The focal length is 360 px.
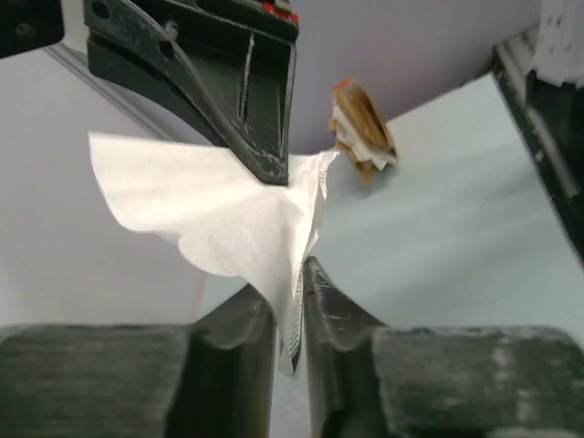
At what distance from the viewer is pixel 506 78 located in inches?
24.97

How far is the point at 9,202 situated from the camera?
0.594 m

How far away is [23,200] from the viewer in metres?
0.612

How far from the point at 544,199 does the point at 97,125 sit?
2.794 feet

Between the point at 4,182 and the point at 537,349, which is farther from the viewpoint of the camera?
the point at 4,182

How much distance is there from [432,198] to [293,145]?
0.438 meters

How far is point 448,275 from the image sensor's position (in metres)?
0.506

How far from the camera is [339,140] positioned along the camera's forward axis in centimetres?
64.4

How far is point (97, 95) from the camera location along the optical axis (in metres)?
0.805

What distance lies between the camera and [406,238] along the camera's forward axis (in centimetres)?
58.2

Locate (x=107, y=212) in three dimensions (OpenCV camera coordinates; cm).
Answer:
(-38.8, -2.0, 73.2)

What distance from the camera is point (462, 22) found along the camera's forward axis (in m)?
0.655

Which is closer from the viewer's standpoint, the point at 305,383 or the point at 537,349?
the point at 537,349

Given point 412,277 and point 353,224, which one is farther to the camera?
point 353,224

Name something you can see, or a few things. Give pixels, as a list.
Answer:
- paper [219,211]

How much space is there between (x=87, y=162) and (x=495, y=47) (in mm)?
847

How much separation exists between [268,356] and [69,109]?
2.747 feet

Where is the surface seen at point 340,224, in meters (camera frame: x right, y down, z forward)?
(0.088, 0.006, 0.690)
